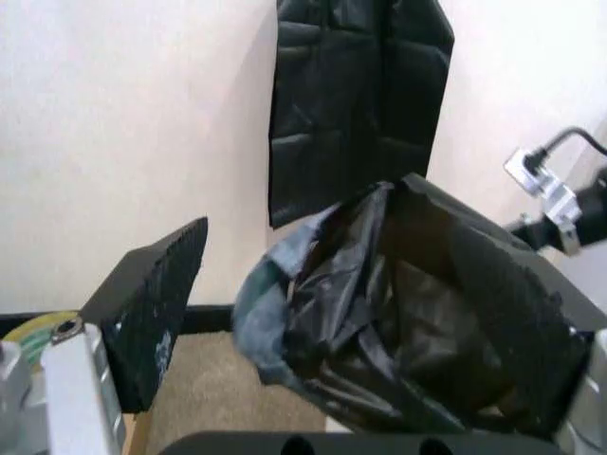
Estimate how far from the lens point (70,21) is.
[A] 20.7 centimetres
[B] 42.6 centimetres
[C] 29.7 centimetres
B
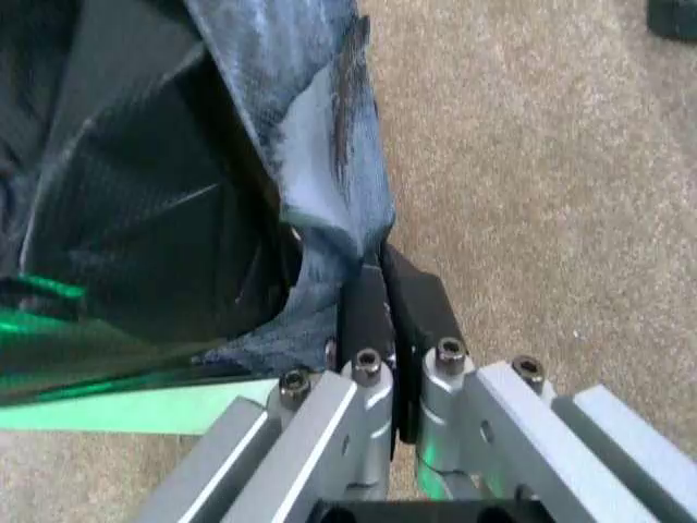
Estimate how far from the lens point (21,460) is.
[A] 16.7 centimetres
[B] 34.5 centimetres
B
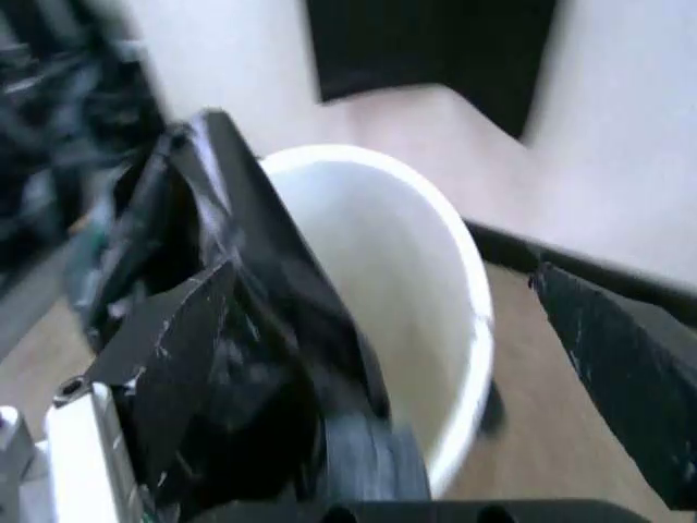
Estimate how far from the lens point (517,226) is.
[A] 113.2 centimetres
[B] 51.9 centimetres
B
